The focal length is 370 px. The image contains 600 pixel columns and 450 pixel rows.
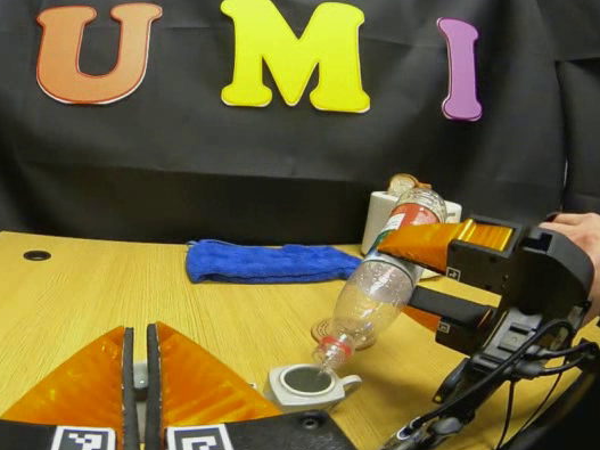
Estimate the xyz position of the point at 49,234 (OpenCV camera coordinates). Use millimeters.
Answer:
(-559, 38, 684)

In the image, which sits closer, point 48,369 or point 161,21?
point 48,369

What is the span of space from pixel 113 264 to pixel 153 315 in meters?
0.198

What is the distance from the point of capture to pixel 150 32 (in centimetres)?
65.3

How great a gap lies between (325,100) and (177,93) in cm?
32.7

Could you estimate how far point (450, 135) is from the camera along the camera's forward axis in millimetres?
866

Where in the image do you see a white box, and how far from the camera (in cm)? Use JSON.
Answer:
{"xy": [383, 209], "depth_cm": 76.8}

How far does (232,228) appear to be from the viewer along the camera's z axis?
2.563 ft

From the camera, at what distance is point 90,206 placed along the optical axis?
0.684m

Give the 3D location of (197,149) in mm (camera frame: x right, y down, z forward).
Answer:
(-209, -177, 717)

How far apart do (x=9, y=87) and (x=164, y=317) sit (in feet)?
2.211

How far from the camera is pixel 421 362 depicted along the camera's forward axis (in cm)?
41.3

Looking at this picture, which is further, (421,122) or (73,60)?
(421,122)

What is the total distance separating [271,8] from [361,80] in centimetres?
27.5

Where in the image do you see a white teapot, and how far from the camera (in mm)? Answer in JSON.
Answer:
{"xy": [309, 385], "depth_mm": 267}

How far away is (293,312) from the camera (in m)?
0.525

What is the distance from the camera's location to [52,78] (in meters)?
0.595

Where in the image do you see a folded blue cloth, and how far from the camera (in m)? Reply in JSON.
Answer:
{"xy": [271, 260], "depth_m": 0.675}

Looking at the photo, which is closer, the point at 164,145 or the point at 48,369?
the point at 48,369

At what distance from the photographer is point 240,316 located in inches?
19.24
